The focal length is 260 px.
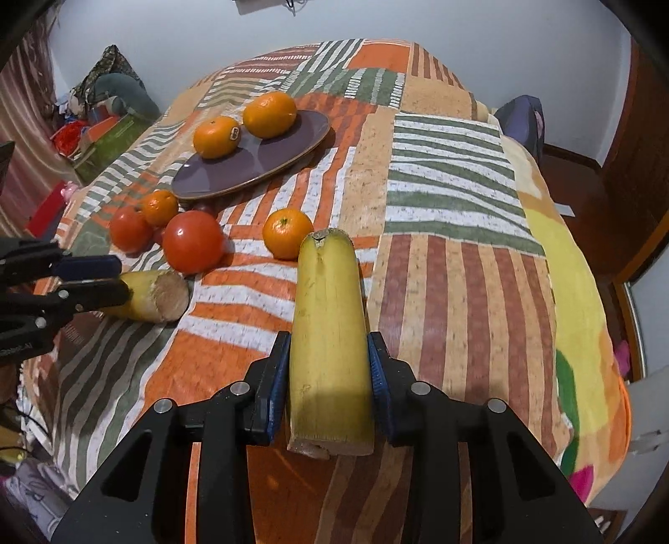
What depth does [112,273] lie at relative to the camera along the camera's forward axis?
142 mm

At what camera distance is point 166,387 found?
116 mm

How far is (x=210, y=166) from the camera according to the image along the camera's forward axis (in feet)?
0.899

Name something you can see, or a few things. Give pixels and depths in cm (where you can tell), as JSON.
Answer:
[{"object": "wooden door", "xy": [635, 176]}, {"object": "patterned cloth", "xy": [452, 260], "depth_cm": 14.7}]

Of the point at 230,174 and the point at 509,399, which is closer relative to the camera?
the point at 509,399

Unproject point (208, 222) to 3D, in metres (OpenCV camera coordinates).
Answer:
(-0.081, -0.038, 0.161)

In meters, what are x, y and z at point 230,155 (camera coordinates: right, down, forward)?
(-0.120, -0.150, 0.279)

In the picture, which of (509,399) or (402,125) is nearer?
(509,399)

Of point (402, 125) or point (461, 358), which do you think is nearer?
point (461, 358)

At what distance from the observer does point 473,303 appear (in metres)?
0.127

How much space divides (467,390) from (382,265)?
8.6 centimetres

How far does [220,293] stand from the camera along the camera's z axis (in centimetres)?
15.4

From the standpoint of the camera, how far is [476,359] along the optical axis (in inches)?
4.26

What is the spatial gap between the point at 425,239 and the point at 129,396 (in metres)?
0.217

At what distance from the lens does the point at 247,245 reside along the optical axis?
18.2 cm

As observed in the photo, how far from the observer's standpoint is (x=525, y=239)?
15.0 centimetres

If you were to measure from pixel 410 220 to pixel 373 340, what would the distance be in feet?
0.330

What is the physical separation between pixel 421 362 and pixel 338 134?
237mm
